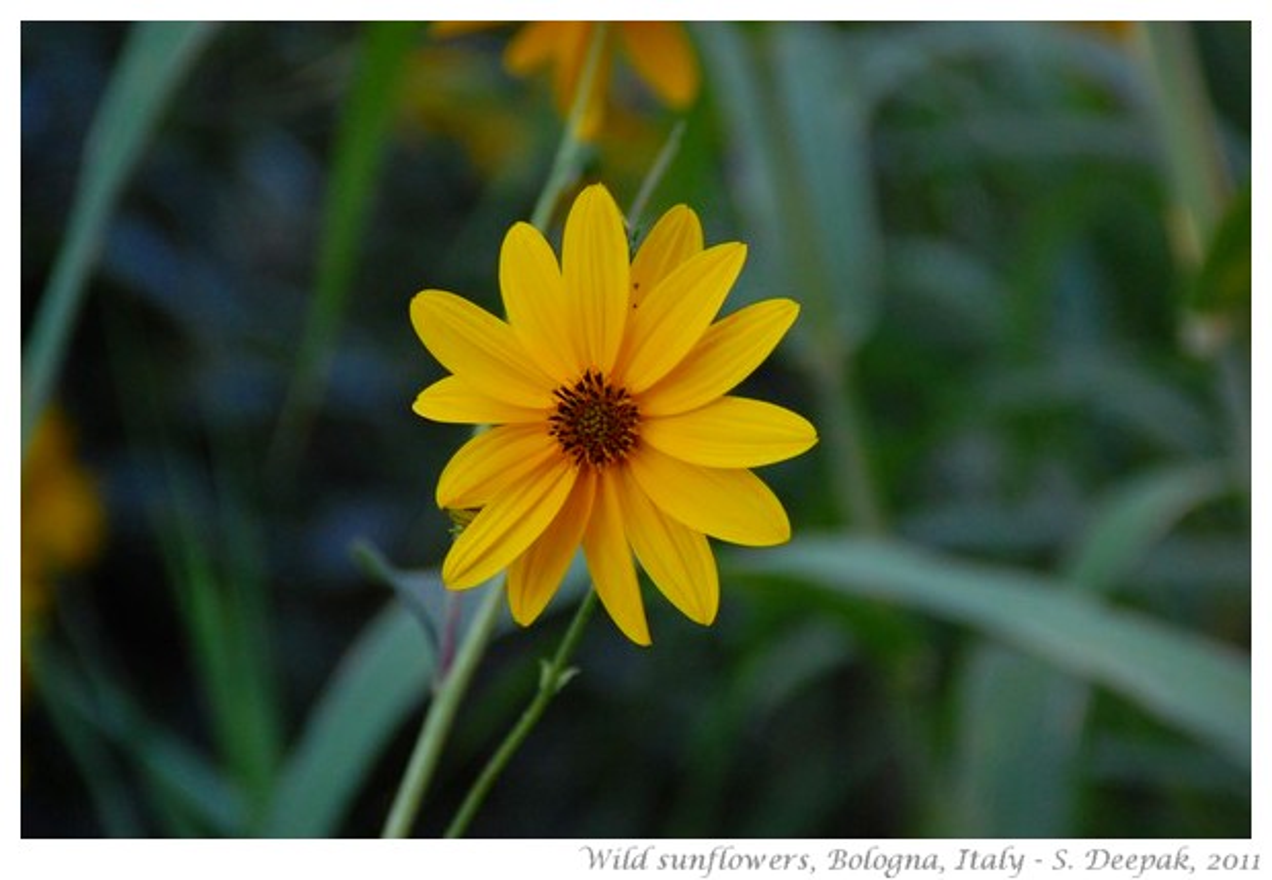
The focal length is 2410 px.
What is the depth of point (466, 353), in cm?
39.8
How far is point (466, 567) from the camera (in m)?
0.39
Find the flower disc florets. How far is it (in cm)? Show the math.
Pixel: (593, 421)
Endpoints: (573, 386), (618, 460)
Size in the image = √((618 − 573)² + (460 − 386)²) = 87 px
Physical size ≈ 1.5 cm
Depth = focal length × physical size / size in the image = 2410 × 1.5 / 87 = 41.6 cm
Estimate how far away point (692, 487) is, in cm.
39.3
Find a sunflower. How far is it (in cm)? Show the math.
Pixel: (608, 415)
Endpoints: (608, 193), (620, 628)
Size in the image = √((620 − 608)² + (628 − 193)²) = 435 px
Physical size ≈ 7.2 cm
Depth = focal length × physical size / size in the image = 2410 × 7.2 / 435 = 39.9 cm
